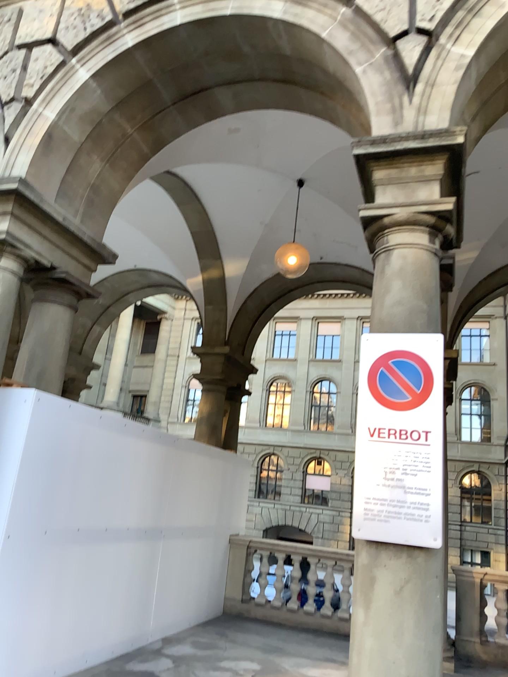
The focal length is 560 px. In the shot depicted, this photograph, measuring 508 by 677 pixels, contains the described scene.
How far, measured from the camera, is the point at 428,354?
278cm

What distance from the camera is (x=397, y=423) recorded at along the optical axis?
274 cm

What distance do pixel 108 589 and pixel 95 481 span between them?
0.97 metres

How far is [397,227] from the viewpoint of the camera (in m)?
3.13

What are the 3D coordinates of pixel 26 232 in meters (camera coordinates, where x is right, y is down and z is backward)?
(-1.72, -0.75, -4.25)

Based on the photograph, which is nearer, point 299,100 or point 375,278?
point 375,278

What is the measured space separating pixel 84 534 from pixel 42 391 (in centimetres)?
125

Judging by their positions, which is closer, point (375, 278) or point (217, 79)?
point (375, 278)

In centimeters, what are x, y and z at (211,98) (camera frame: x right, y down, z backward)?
(-36, -201, -483)

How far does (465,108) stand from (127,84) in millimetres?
2606

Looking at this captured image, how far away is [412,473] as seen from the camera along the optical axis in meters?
2.64

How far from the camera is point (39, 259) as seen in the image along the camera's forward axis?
4.41m

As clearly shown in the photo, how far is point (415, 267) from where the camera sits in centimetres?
308

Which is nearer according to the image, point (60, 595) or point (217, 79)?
point (60, 595)

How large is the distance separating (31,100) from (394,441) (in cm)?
377

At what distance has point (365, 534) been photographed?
2.65 m

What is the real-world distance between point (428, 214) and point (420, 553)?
1749mm

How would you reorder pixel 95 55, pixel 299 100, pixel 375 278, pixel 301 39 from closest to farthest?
pixel 375 278 → pixel 301 39 → pixel 95 55 → pixel 299 100

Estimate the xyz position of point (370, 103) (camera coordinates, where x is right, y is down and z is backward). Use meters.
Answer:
(0.71, -1.38, -3.38)

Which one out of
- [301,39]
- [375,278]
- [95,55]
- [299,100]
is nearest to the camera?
[375,278]

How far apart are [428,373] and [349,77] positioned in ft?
6.79

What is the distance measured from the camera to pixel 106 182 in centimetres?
500

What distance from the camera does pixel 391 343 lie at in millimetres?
2857
